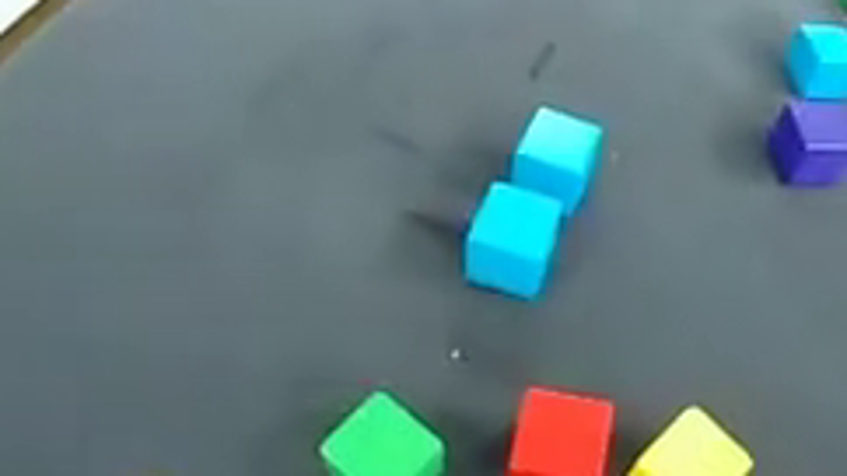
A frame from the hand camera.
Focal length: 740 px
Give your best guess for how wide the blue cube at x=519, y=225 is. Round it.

0.03 m

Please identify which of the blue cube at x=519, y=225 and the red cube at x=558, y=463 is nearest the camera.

the red cube

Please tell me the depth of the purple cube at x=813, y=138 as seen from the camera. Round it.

0.31 m

